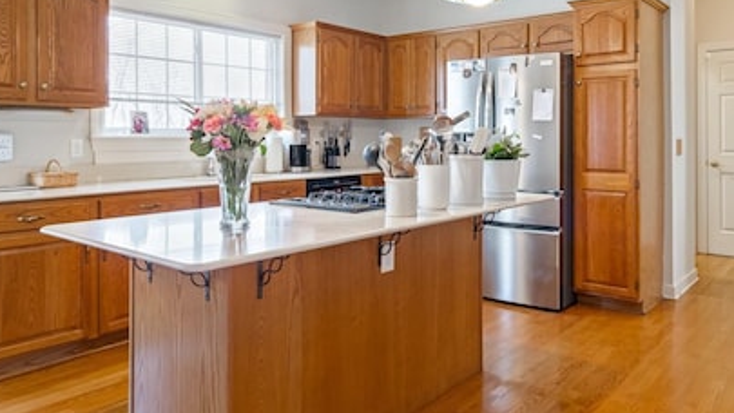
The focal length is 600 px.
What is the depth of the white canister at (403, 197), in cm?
232.2
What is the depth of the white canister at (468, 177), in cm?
260.0
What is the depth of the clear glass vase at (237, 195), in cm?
209.2
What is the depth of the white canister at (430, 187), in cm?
245.3
